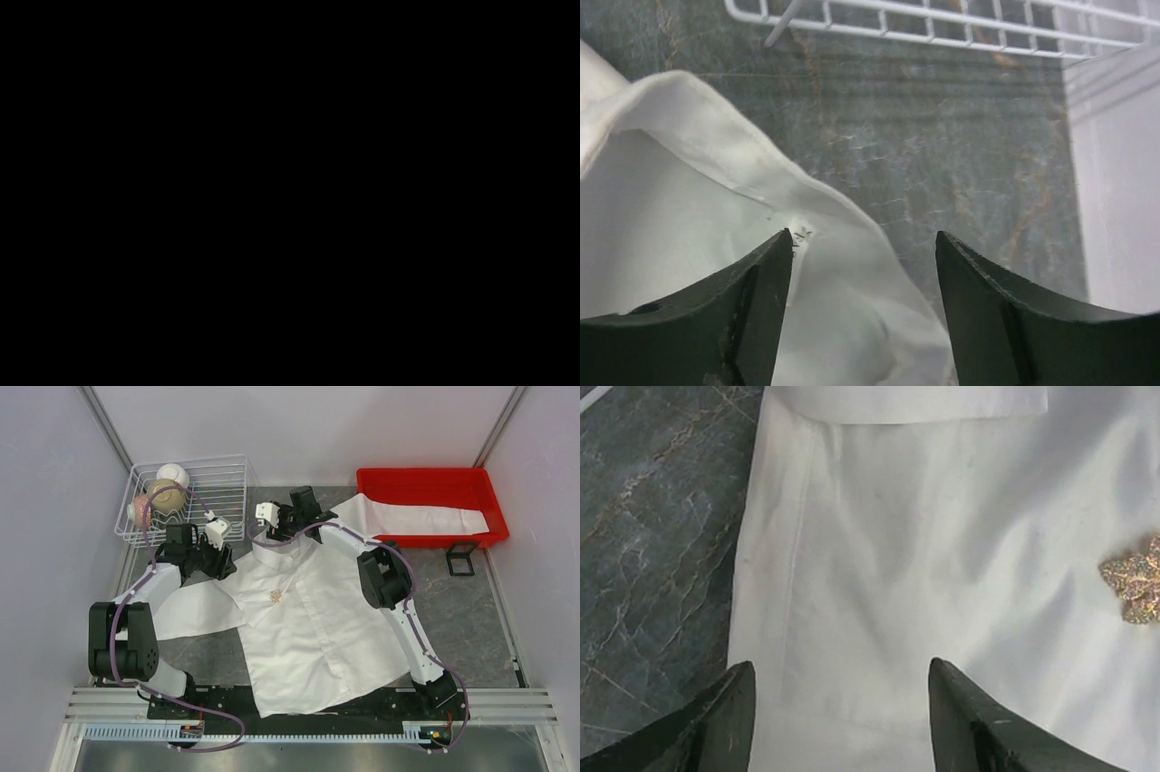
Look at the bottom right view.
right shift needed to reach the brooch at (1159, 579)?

Yes.

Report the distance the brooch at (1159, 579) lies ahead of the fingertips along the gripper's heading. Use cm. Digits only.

8

